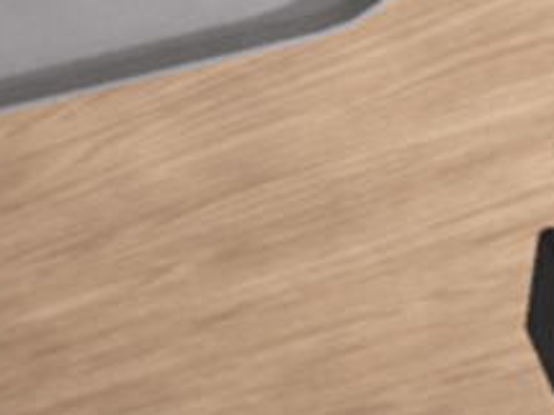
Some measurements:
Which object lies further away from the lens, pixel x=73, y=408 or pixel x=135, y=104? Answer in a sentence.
As for pixel x=73, y=408 and pixel x=135, y=104, the farther away is pixel x=73, y=408.
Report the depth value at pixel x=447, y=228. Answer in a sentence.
From the lens, pixel x=447, y=228 is about 54.4 cm away.
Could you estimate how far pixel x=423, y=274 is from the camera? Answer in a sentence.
By my estimate, pixel x=423, y=274 is 57.1 cm from the camera.
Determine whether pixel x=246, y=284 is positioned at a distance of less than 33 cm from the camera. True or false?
false
